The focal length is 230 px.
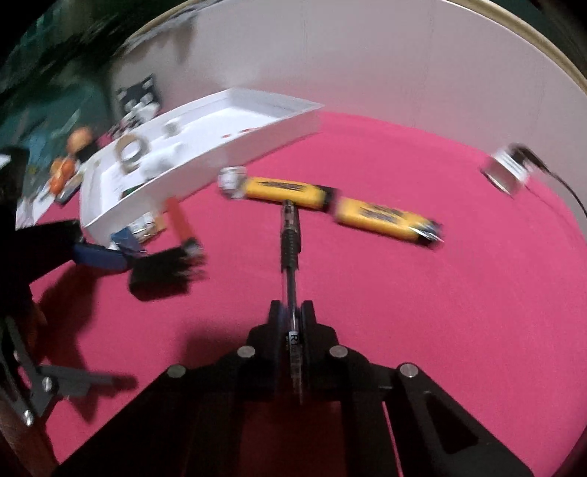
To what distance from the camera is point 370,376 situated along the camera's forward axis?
64 mm

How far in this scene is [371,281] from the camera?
13.8 centimetres

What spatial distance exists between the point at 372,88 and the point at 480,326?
34.7 cm

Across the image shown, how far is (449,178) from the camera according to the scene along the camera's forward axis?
0.210 metres

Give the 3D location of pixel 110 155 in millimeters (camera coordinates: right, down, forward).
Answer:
(-328, -155, 293)

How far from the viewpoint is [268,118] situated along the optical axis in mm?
329

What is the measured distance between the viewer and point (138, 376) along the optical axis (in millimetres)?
100

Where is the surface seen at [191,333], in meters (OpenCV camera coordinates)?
(-0.063, 0.058, 0.122)

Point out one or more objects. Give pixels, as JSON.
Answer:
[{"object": "clear pen", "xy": [290, 234]}]

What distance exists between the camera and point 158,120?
32.4cm

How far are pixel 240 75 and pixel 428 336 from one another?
475 mm

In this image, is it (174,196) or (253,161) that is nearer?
(174,196)

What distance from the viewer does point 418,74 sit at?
237 millimetres

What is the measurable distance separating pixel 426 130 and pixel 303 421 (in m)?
0.401

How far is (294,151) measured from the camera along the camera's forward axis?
25.4 centimetres

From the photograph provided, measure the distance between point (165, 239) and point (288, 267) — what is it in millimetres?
114

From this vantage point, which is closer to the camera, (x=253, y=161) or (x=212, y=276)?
(x=212, y=276)

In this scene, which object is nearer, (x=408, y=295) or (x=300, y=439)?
(x=300, y=439)
